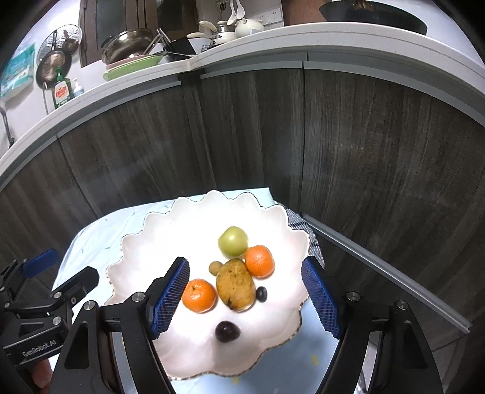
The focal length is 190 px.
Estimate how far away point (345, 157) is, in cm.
26.8
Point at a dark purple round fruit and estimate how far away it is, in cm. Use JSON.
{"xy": [228, 331], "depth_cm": 17.9}
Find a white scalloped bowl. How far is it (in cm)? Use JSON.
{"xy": [189, 350], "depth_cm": 17.2}
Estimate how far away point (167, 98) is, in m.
0.446
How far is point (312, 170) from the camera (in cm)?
33.7
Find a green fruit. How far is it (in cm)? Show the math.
Location: (233, 242)
Endpoints: (223, 253), (244, 232)
Size in pixels = sqrt((244 - 223)^2 + (253 - 232)^2) = 30 px
Physical size ≈ 4.5 cm
Depth = focal length * physical size / size in pixels = 190 * 4.5 / 30 = 28.5 cm
